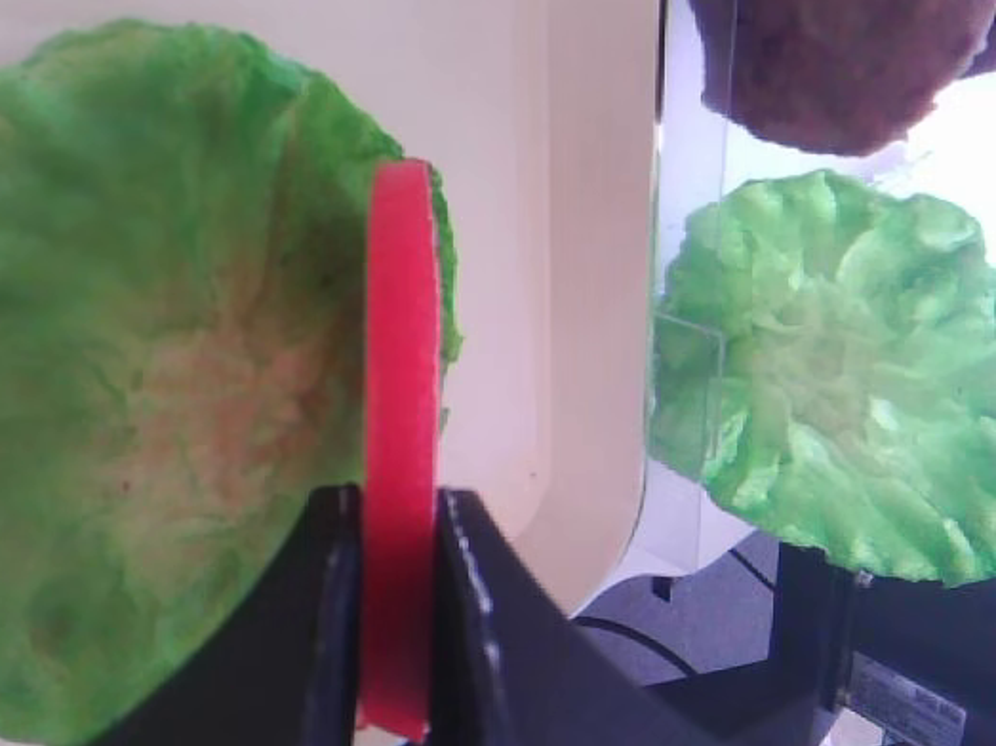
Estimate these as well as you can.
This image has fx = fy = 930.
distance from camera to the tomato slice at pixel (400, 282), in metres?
0.102
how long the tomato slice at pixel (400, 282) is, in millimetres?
65
